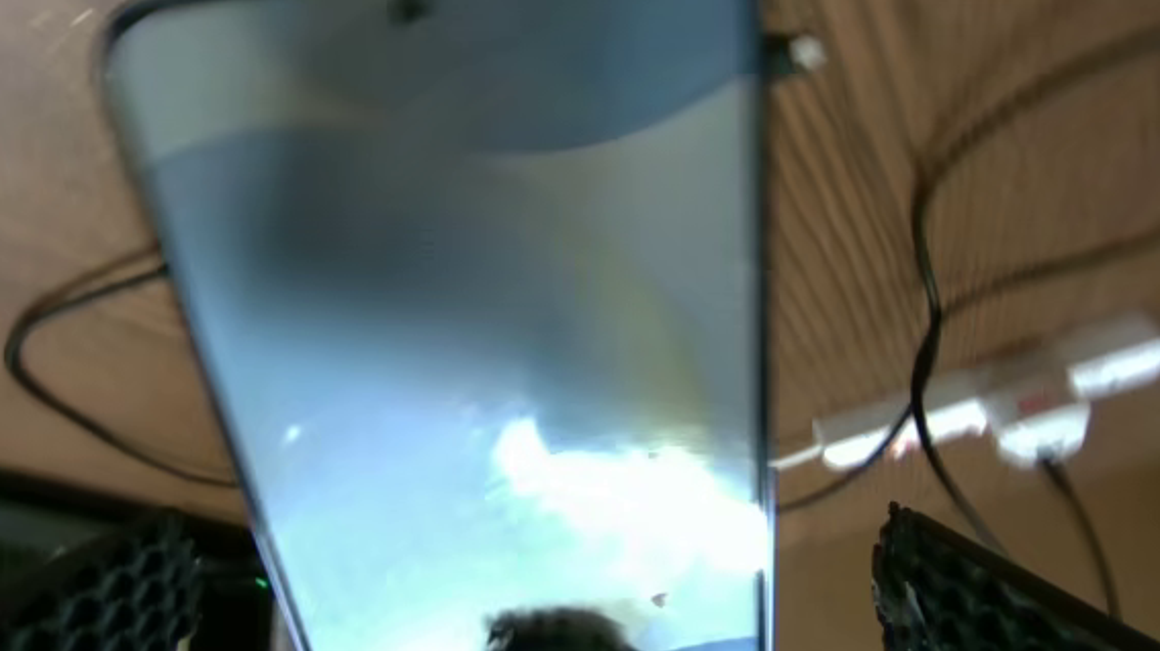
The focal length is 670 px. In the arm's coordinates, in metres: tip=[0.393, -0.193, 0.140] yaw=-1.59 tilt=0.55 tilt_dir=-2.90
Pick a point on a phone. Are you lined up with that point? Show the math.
Phone: pixel (442, 134)
Where the gripper would land: (512, 546)
Gap right in the picture ≈ -0.003 m
Gap up in the picture ≈ 0.048 m
Picture right, in the arm's axes = (cos(yaw), sin(yaw)) = (cos(-1.59), sin(-1.59)) = (-0.019, -1.000)
Picture up, in the arm's axes = (-sin(yaw), cos(yaw)) = (1.000, -0.019)
Move = gap right · picture right + gap up · picture up = -0.003 · (-0.019, -1.000) + 0.048 · (1.000, -0.019) = (0.048, 0.002) m
New position = tip + move = (0.393, -0.193) + (0.048, 0.002) = (0.441, -0.191) m
Length of the move = √(0.048² + 0.002²) = 0.048 m
Lined up (within 0.02 m)? 0.048 ≥ 0.02, so no
